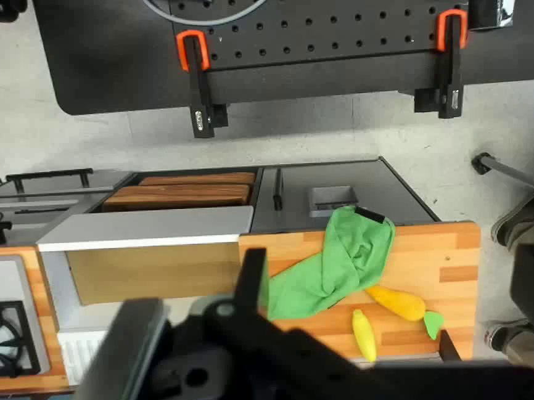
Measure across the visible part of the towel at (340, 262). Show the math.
Real size ≈ 22.4 cm
Endpoints: (289, 318), (383, 217)
Apparent size = √((383 − 289)² + (318 − 217)²) = 138 px
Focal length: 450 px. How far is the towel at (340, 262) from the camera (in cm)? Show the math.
Depth = focal length × real size ÷ apparent size = 450 × 22.4 ÷ 138 = 73.0 cm
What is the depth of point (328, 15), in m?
0.568
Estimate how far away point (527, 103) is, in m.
1.227
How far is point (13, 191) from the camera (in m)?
1.066
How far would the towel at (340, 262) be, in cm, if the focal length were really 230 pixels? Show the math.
Depth = focal length × real size ÷ apparent size = 230 × 22.4 ÷ 138 = 37.3 cm
